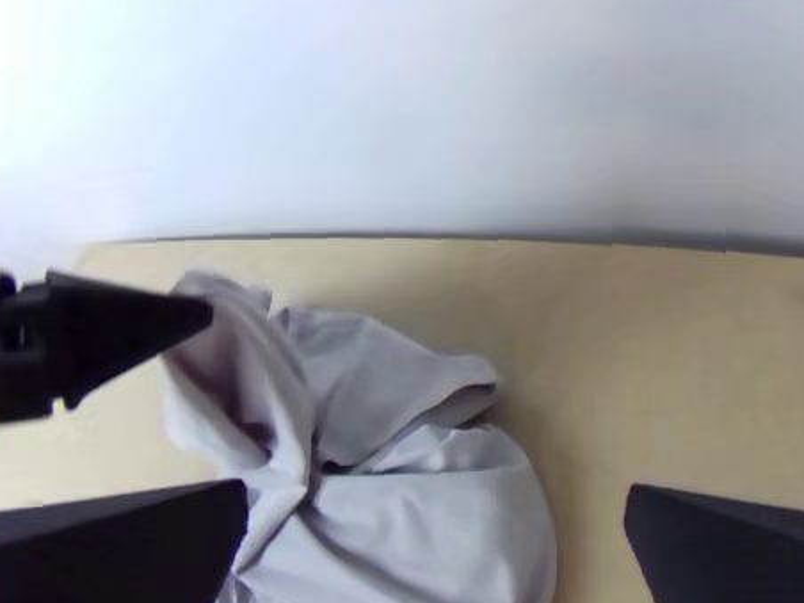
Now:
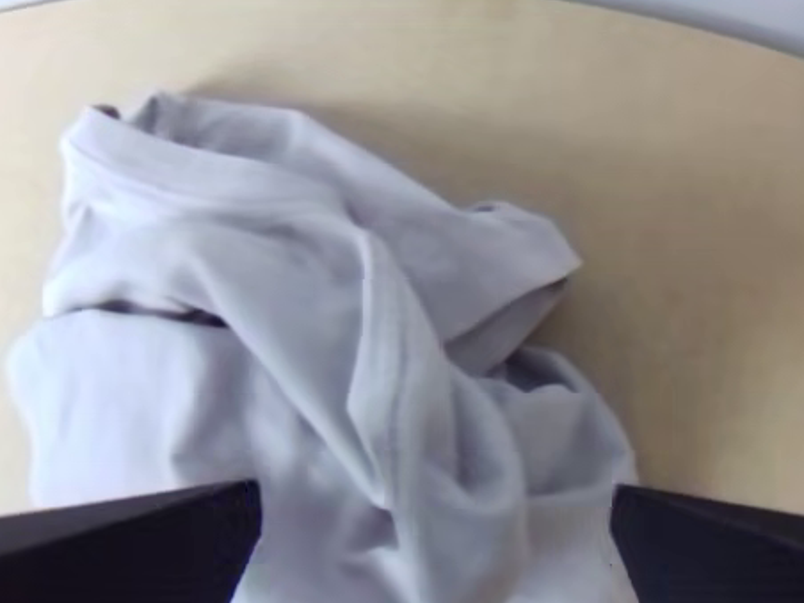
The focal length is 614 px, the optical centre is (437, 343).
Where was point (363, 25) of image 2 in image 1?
[405, 263]
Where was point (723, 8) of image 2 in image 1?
[613, 227]
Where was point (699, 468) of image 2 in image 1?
[579, 481]
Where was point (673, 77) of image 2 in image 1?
[573, 277]
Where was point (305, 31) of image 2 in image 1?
[373, 267]
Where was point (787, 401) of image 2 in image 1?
[633, 443]
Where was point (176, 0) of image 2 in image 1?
[296, 243]
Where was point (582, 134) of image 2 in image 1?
[519, 316]
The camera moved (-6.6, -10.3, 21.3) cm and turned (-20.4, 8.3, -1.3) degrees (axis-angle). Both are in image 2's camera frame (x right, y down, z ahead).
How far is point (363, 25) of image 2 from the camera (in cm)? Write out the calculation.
In image 1: (405, 263)
Lens distortion: too large to triangulate
Estimated depth: about 28.6 cm
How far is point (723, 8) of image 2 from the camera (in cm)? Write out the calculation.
In image 1: (613, 227)
Lens distortion: too large to triangulate
Estimated depth: about 27.2 cm
